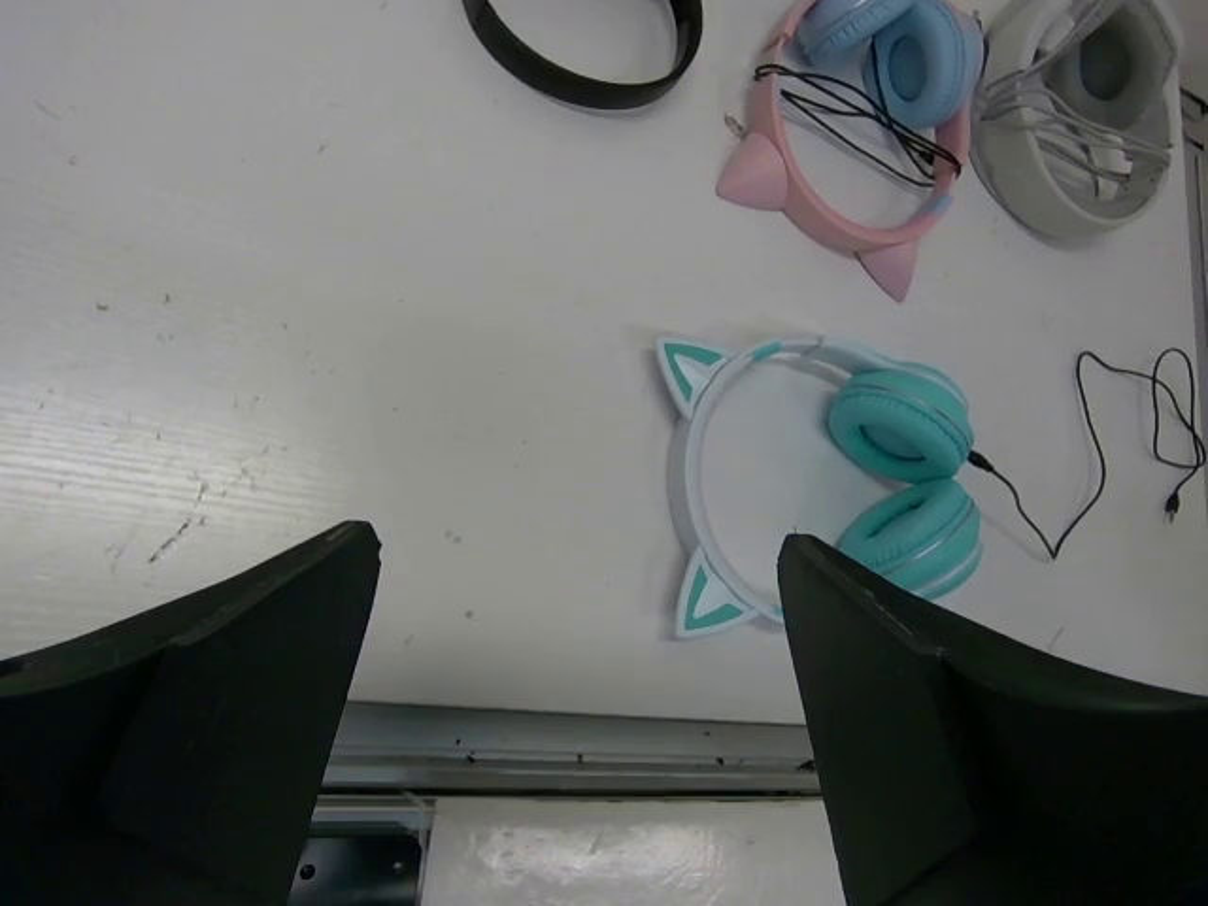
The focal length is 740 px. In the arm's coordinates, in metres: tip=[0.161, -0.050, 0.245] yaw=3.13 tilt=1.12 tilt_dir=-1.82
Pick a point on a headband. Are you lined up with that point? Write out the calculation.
Headband: at (514, 55)
Spot straight below the gripper: (374, 570)
Offset right in the image ≈ 0.056 m
Offset up in the image ≈ 0.293 m
Image right, in the arm's axes = (cos(yaw), sin(yaw)) = (cos(3.13), sin(3.13)) = (-1.000, 0.012)
Image up, in the arm's axes = (-sin(yaw), cos(yaw)) = (-0.012, -1.000)
Move = offset right · image right + offset up · image up = 0.056 · (-1.000, 0.012) + 0.293 · (-0.012, -1.000) = (-0.060, -0.292) m
New position = tip + move = (0.161, -0.050) + (-0.060, -0.292) = (0.101, -0.342) m
Distance to move = √((-0.060)² + (-0.292)²) = 0.298 m
Lined up (within 0.02 m)? 0.298 ≥ 0.02, so no
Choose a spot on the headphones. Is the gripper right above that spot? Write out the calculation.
Headphones: at (899, 414)
Spot straight below the gripper: (374, 570)
Offset right in the image ≈ 0.287 m
Offset up in the image ≈ 0.097 m
Image right, in the arm's axes = (cos(yaw), sin(yaw)) = (cos(3.13), sin(3.13)) = (-1.000, 0.012)
Image up, in the arm's axes = (-sin(yaw), cos(yaw)) = (-0.012, -1.000)
Move = offset right · image right + offset up · image up = 0.287 · (-1.000, 0.012) + 0.097 · (-0.012, -1.000) = (-0.288, -0.094) m
New position = tip + move = (0.161, -0.050) + (-0.288, -0.094) = (-0.127, -0.144) m
Distance to move = √((-0.288)² + (-0.094)²) = 0.303 m
Lined up (within 0.02 m)? 0.303 ≥ 0.02, so no
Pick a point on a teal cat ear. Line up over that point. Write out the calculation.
Teal cat ear: at (689, 363)
Spot straight below the gripper: (374, 570)
Offset right in the image ≈ 0.168 m
Offset up in the image ≈ 0.123 m
Image right, in the arm's axes = (cos(yaw), sin(yaw)) = (cos(3.13), sin(3.13)) = (-1.000, 0.012)
Image up, in the arm's axes = (-sin(yaw), cos(yaw)) = (-0.012, -1.000)
Move = offset right · image right + offset up · image up = 0.168 · (-1.000, 0.012) + 0.123 · (-0.012, -1.000) = (-0.169, -0.121) m
New position = tip + move = (0.161, -0.050) + (-0.169, -0.121) = (-0.008, -0.171) m
Distance to move = √((-0.169)² + (-0.121)²) = 0.208 m
Already lined up (within 0.02 m)? 0.208 ≥ 0.02, so no
